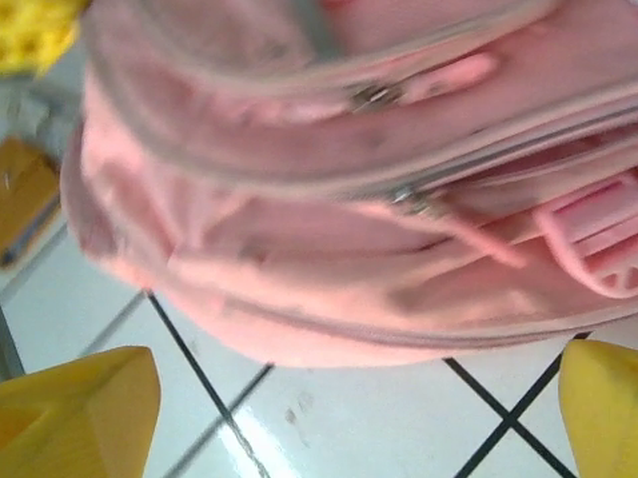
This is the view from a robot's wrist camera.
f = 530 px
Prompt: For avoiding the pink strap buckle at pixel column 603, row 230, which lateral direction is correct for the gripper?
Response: left

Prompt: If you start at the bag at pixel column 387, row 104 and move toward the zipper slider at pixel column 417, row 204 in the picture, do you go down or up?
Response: down

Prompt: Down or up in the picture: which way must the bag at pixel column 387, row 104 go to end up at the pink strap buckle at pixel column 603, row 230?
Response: down

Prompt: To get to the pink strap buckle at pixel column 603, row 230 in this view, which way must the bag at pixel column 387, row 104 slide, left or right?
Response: right

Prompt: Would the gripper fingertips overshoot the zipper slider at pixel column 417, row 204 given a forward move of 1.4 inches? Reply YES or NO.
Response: NO

